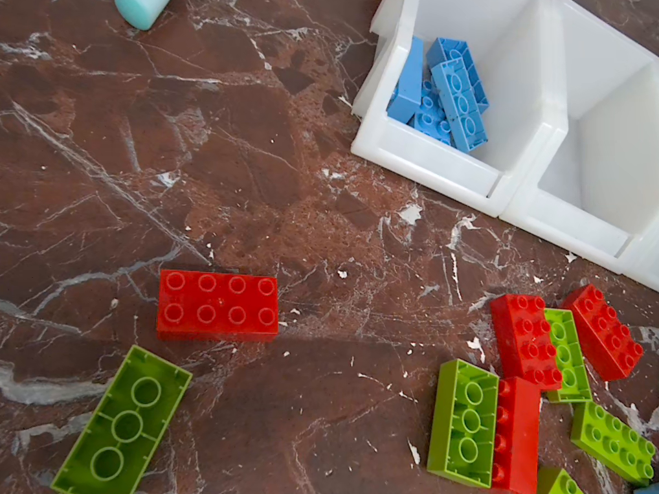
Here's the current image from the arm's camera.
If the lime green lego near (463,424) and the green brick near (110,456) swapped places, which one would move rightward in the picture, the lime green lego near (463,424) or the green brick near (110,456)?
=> the green brick
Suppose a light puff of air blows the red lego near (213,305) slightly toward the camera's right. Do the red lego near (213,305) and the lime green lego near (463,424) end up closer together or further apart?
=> closer together
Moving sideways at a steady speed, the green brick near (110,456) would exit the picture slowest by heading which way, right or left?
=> right
